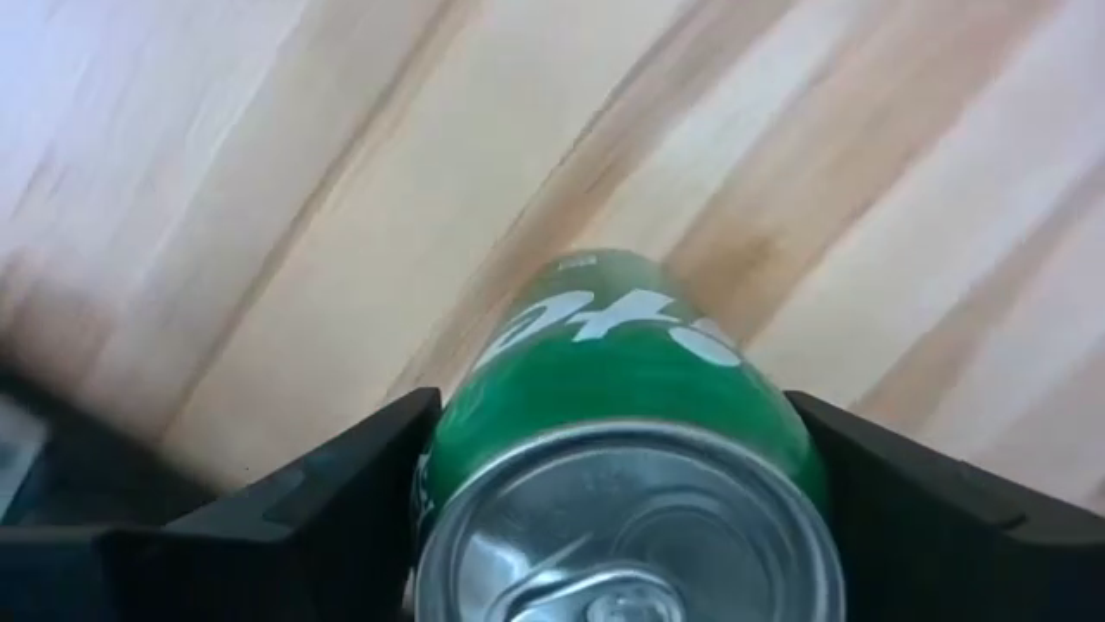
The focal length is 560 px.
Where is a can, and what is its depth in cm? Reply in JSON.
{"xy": [618, 482], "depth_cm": 6.9}
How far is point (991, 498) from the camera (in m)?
0.06
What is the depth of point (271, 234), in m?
0.18
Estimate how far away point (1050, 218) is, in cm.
17.4
